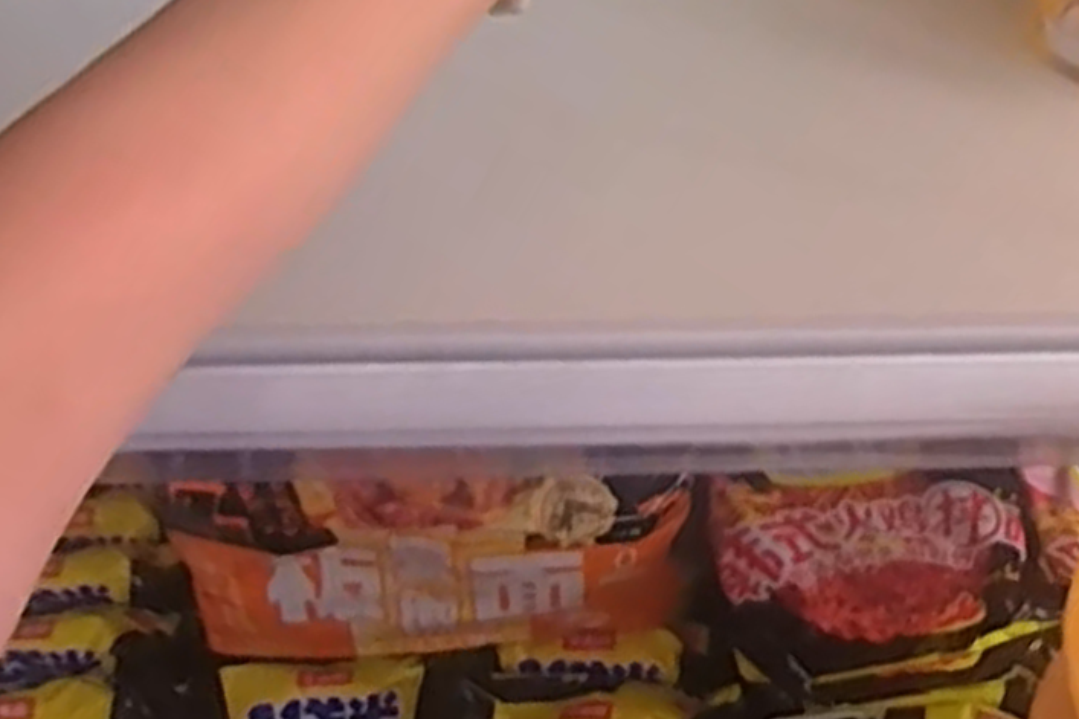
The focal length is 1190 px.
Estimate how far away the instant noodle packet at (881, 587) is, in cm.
56.2
